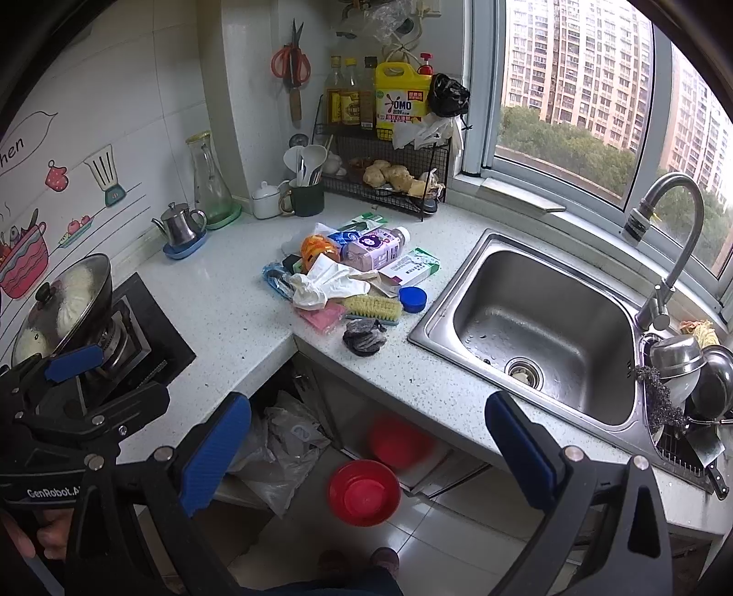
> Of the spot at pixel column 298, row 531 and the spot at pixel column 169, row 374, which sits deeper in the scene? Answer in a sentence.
In terms of distance to the camera, between the spot at pixel column 298, row 531 and the spot at pixel column 169, row 374 the larger belongs to the spot at pixel column 298, row 531.
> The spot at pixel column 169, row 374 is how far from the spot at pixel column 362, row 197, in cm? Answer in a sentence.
The segment joining the spot at pixel column 362, row 197 and the spot at pixel column 169, row 374 has a length of 65.4 cm.
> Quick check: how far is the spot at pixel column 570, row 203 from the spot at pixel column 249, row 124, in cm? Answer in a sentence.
A string stretched from the spot at pixel column 570, row 203 to the spot at pixel column 249, row 124 would measure 86.0 cm.
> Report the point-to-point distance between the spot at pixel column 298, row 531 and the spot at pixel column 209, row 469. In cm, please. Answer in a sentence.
From the spot at pixel column 298, row 531 to the spot at pixel column 209, row 469 it is 101.8 cm.
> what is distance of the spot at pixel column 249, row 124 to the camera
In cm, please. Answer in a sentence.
From where the picture was taken, the spot at pixel column 249, row 124 is about 54.0 cm away.
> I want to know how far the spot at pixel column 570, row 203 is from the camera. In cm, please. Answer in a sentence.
The spot at pixel column 570, row 203 appears at a camera distance of 55.8 cm.
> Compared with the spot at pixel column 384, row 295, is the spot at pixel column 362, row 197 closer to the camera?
no
